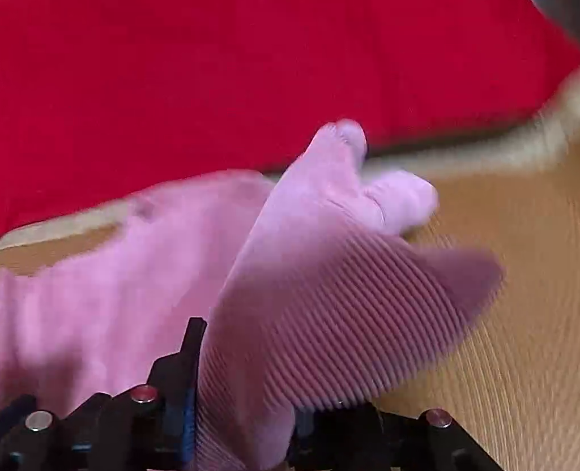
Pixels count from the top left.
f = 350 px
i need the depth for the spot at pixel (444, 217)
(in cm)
The depth is 36.3 cm.

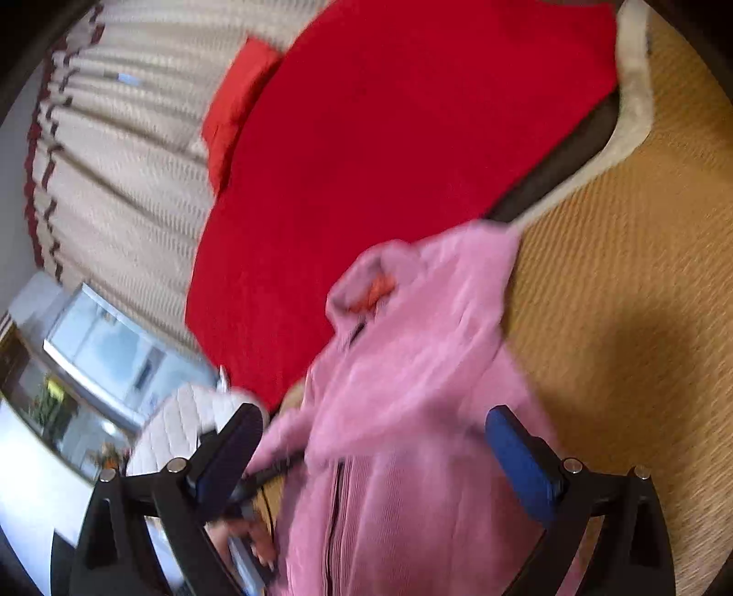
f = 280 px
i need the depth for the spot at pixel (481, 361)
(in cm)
The depth is 18.8 cm.

